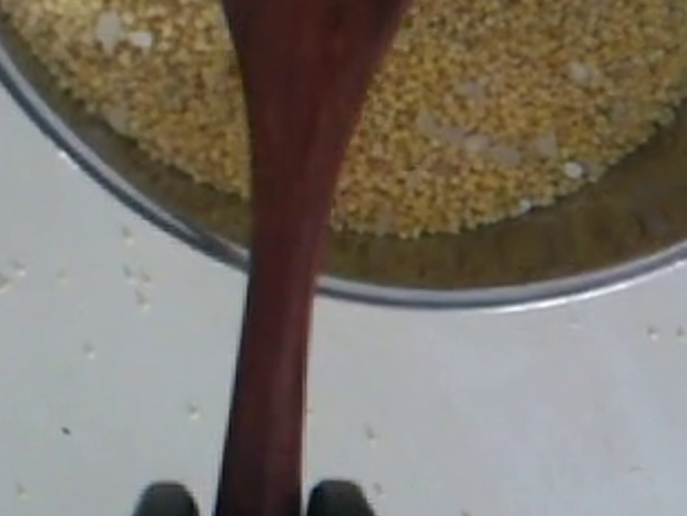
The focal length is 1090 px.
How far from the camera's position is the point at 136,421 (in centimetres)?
22.6

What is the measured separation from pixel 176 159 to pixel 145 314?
0.242 ft

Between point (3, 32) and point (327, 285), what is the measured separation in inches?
2.11

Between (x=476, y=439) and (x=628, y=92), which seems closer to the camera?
(x=628, y=92)

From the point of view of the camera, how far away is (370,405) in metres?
0.23

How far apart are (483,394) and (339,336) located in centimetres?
3.4

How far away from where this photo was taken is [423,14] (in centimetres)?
15.9

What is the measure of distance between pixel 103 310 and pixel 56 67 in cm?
8.5

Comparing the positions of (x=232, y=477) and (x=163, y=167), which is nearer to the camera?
(x=232, y=477)

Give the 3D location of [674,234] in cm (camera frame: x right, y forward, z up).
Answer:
(4.5, 15.5, 0.3)

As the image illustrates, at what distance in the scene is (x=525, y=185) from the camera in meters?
0.17

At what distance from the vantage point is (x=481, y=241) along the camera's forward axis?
6.44 inches

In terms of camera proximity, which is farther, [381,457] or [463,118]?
[381,457]

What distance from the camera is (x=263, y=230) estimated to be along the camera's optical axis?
0.11m

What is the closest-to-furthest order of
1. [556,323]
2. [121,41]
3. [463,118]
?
[121,41] < [463,118] < [556,323]

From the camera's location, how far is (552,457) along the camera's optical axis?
0.24 m

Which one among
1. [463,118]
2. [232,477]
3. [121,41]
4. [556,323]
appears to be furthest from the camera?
[556,323]

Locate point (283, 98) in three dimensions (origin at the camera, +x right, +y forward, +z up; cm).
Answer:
(-0.6, 11.3, 1.6)

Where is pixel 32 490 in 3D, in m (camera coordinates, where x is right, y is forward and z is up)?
(-0.066, 0.229, -0.050)

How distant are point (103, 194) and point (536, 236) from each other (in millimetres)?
86

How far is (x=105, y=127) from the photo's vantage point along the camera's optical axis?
0.469 feet

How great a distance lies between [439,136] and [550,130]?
17mm

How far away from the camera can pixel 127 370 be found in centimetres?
22.1
